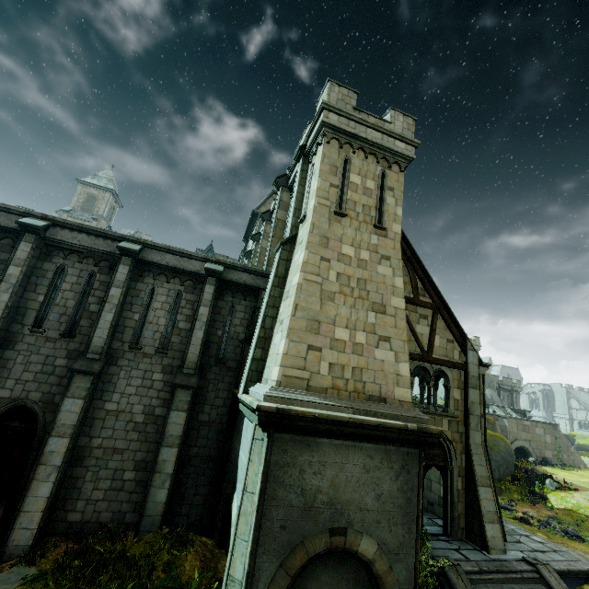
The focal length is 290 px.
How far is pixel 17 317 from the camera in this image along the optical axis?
10273 millimetres

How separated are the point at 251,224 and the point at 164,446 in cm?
2345

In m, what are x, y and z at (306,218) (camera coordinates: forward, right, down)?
(10.59, 0.41, -2.73)

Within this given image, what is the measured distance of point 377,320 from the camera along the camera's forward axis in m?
9.44

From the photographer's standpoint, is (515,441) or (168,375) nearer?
(168,375)

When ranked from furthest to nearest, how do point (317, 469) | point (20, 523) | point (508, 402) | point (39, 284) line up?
point (508, 402)
point (39, 284)
point (20, 523)
point (317, 469)

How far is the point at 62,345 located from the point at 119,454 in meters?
4.32

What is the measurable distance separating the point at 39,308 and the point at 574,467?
53.9 m

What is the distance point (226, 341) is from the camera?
1227cm

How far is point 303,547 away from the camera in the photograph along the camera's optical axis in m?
6.70

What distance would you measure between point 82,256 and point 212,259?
4.81 meters

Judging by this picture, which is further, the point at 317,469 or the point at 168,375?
the point at 168,375

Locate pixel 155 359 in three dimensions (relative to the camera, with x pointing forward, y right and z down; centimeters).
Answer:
(1130, -531, 249)

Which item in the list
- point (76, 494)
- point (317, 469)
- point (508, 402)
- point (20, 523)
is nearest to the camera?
point (317, 469)

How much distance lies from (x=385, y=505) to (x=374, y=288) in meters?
6.04

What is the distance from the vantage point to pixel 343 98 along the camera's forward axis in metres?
11.2

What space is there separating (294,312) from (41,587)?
880cm

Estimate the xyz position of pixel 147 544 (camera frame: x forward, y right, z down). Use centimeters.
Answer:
(848, -423, 719)

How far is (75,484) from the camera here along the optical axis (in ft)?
31.1

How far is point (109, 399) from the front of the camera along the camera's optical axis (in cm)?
1045

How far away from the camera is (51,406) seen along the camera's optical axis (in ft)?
32.4

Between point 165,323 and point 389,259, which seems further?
point 165,323

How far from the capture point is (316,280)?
30.1ft
